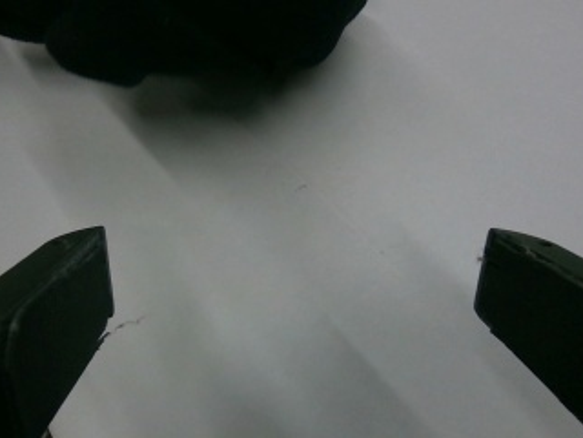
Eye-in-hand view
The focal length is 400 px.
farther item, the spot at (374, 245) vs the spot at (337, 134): the spot at (337, 134)
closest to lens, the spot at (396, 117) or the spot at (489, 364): the spot at (489, 364)
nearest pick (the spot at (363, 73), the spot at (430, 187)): the spot at (430, 187)
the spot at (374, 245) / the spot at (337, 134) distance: 6.3 cm
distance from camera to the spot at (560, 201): 18.3 cm
